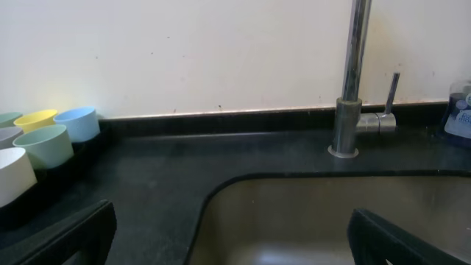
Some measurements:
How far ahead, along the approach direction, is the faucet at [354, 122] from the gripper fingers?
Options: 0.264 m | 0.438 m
0.264 m
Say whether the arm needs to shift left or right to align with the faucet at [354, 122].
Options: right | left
right
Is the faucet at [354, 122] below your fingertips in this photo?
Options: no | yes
no
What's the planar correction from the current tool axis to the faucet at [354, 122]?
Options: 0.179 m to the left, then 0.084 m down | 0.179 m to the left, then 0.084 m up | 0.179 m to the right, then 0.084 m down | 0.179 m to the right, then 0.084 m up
0.179 m to the right, then 0.084 m down
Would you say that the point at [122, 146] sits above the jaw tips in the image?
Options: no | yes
yes
